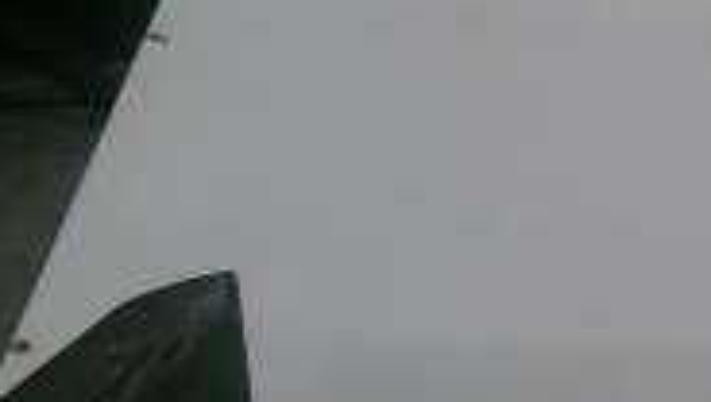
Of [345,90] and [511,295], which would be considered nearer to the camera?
[511,295]

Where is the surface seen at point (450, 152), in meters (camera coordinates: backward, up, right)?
(-0.228, 0.013, 0.026)

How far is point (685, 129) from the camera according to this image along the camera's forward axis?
0.230m

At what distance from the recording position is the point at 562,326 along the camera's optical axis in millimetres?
177

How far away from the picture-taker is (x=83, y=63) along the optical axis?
1298 millimetres

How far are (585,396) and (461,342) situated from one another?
29mm

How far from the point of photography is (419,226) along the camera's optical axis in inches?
8.12

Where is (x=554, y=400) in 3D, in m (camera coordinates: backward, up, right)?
(-0.163, -0.040, 0.040)

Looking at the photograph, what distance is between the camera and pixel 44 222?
1.180m

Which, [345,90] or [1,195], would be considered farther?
[1,195]

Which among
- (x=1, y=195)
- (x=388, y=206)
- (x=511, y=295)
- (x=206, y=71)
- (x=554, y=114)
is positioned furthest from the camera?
(x=1, y=195)

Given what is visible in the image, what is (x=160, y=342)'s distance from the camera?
8.3 cm

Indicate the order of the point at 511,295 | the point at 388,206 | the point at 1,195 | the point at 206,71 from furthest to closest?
1. the point at 1,195
2. the point at 206,71
3. the point at 388,206
4. the point at 511,295

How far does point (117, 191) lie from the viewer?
22.4cm

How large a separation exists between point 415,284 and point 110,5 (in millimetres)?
1198

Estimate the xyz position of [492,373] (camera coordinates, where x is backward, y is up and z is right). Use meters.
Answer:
(-0.170, -0.035, 0.028)

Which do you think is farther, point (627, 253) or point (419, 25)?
point (419, 25)

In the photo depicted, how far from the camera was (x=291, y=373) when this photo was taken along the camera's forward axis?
0.573 feet

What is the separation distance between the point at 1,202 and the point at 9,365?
1099 mm

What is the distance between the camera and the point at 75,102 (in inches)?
54.07

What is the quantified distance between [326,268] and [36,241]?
1.031 meters

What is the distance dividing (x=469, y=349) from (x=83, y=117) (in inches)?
49.60

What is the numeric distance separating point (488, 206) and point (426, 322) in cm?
4.1
